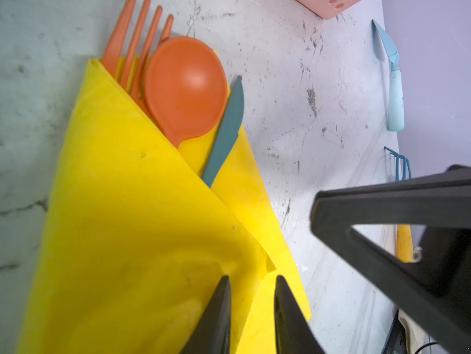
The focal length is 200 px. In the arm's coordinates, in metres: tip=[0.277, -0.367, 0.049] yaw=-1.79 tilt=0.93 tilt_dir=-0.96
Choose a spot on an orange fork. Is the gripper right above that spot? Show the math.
Orange fork: at (137, 37)
Where the gripper would land: (241, 284)
Gap right in the picture ≈ -0.052 m
Gap up in the picture ≈ 0.110 m
Picture right, in the arm's axes = (cos(yaw), sin(yaw)) = (cos(-1.79), sin(-1.79)) = (-0.217, -0.976)
Picture up, in the arm's axes = (-sin(yaw), cos(yaw)) = (0.976, -0.217)
Move = gap right * picture right + gap up * picture up = -0.052 * (-0.217, -0.976) + 0.110 * (0.976, -0.217) = (0.119, 0.027) m
Target = tip + move = (0.277, -0.367) + (0.119, 0.027) = (0.396, -0.340) m
Length of the move = sqrt(0.119^2 + 0.027^2) = 0.122 m
Lined up (within 0.02 m)? 0.122 >= 0.02, so no
